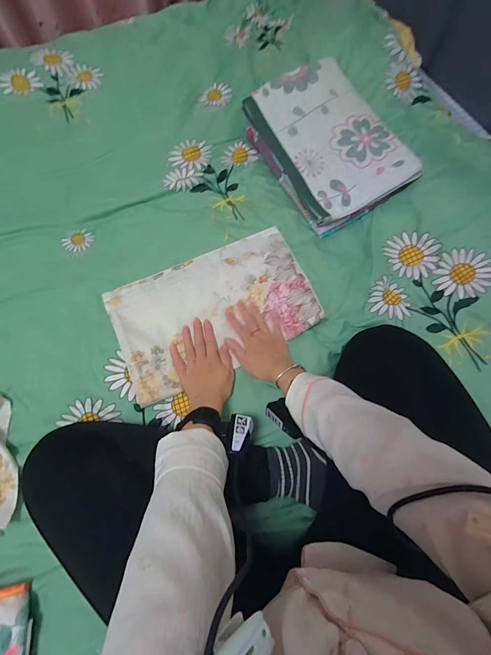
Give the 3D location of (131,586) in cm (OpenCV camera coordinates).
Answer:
(-8.7, 19.8, 24.5)

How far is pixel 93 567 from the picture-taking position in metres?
0.396

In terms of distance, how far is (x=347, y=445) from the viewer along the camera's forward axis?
381 mm

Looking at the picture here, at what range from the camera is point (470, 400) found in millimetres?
506

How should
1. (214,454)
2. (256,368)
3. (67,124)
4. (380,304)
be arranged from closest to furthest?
(214,454)
(256,368)
(380,304)
(67,124)

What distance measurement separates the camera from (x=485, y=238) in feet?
1.951

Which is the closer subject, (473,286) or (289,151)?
(473,286)

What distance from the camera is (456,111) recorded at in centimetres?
89.6

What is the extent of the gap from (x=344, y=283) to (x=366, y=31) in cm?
63.4

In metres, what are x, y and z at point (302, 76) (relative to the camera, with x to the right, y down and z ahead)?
(0.125, -0.555, 0.709)

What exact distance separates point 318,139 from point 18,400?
2.542 feet

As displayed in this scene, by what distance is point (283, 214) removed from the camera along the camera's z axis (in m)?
0.694

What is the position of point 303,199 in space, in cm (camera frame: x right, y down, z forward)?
(12.3, -27.2, 67.9)

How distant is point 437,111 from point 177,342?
2.606 ft

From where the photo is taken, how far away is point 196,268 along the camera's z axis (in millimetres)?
627

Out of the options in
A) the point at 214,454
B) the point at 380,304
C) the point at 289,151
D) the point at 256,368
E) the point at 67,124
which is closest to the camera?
the point at 214,454

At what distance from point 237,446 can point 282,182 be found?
1.871ft

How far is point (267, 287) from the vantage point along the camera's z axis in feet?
2.075

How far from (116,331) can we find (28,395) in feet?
0.568

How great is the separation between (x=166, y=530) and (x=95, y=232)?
594 millimetres

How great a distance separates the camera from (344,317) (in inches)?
24.40

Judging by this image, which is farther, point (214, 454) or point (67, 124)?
point (67, 124)

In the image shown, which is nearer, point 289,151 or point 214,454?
point 214,454
